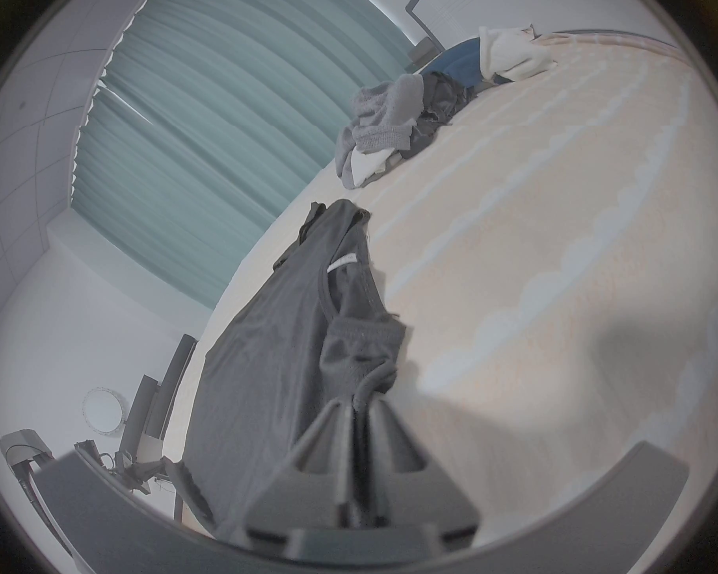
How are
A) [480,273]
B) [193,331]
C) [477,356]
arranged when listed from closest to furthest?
[477,356] < [480,273] < [193,331]

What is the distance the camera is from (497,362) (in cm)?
8.2

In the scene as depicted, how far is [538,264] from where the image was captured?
8.9cm

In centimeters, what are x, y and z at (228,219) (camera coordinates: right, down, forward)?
(-113.9, -59.0, 154.6)

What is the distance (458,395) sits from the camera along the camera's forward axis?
8.6 centimetres

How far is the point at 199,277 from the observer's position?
192.7cm

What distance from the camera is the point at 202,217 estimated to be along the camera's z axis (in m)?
1.49

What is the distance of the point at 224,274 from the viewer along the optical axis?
194.2cm

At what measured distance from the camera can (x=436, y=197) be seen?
0.19 metres

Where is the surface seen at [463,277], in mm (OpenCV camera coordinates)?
(67, -6, 123)

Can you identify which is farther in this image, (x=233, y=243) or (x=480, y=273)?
(x=233, y=243)

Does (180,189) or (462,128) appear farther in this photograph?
(180,189)

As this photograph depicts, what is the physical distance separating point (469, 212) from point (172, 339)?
282.7 centimetres

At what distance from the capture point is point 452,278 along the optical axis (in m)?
0.13

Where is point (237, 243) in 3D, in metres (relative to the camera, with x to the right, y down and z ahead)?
(-1.134, -0.410, 1.712)

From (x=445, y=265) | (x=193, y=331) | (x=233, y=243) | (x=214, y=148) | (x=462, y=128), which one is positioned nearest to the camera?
(x=445, y=265)

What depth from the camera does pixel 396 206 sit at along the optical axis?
0.775 feet

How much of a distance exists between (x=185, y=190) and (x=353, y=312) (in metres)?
2.06

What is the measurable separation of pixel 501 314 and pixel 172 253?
2.62 m

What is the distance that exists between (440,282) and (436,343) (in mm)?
43

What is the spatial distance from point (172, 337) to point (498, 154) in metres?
2.88

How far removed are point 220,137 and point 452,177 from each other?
1736 mm
